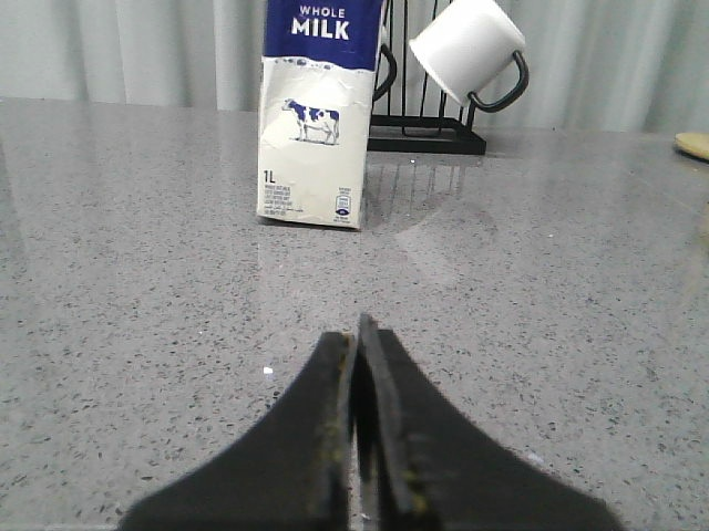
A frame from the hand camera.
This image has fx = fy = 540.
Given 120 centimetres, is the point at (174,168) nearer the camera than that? Yes
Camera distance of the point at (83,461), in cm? 18.9 centimetres
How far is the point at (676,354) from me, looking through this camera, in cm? 27.3 centimetres
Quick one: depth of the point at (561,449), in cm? 20.8 centimetres
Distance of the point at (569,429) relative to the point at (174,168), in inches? 15.8 inches
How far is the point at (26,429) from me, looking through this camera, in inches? 7.9 inches
